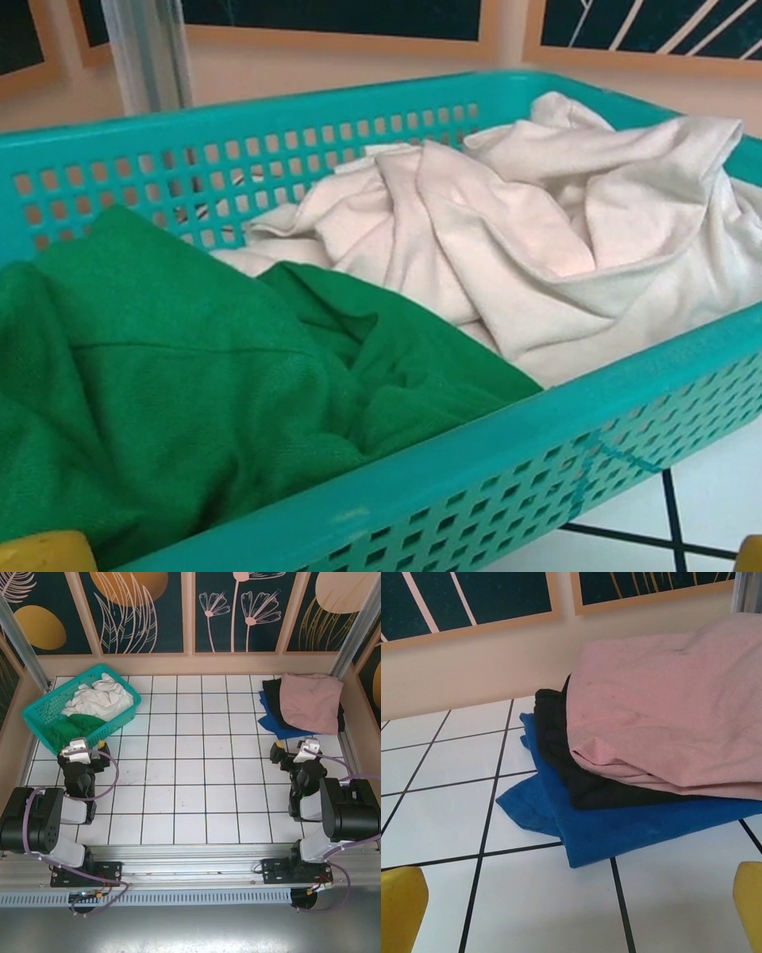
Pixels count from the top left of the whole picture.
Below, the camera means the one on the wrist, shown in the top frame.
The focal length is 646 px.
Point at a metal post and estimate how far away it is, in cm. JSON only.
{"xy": [155, 26], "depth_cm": 44.9}
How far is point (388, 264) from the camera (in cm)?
27.3
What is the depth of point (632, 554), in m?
0.232
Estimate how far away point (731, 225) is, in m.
0.285
